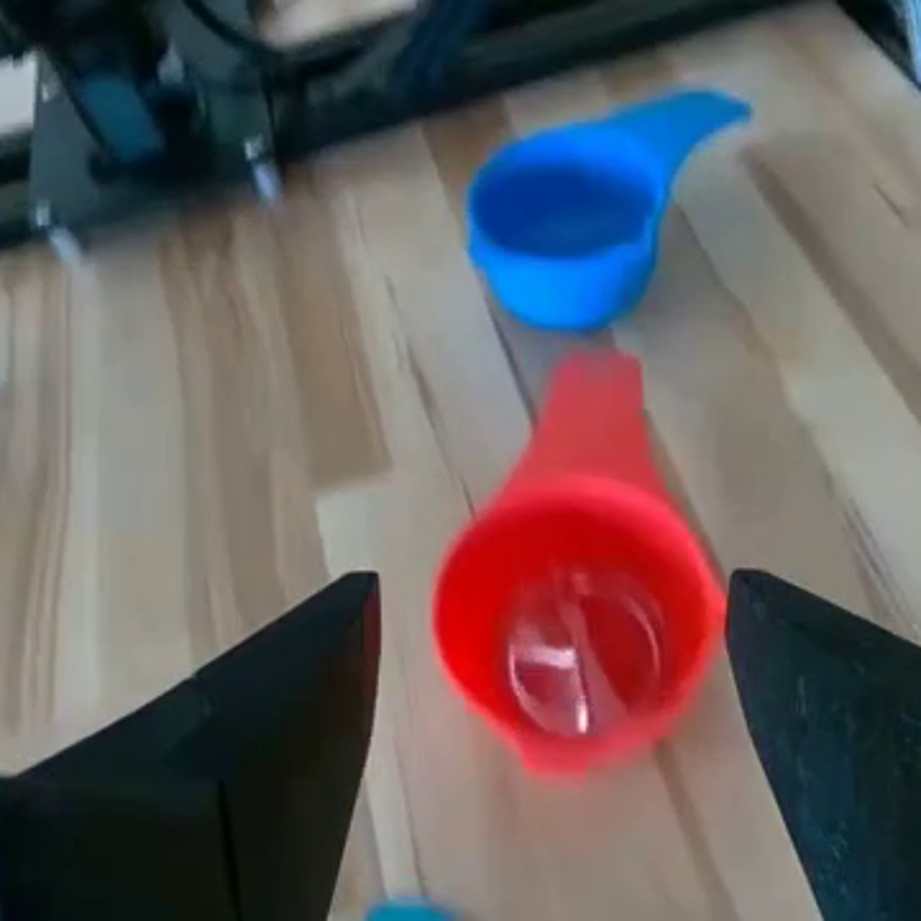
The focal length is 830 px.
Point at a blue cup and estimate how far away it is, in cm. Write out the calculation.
Location: (558, 231)
Opposite edges: (510, 313), (639, 103)
Size in pixels = sqrt((639 - 510)^2 + (313 - 103)^2) = 246 px
Actual size: about 10.3 cm
Depth = focal length * actual size / size in pixels = 830 * 10.3 / 246 = 34.8 cm
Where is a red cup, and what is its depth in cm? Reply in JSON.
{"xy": [579, 628], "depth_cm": 27.1}
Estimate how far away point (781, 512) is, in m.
0.29
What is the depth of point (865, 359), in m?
0.32
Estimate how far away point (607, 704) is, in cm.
25.8
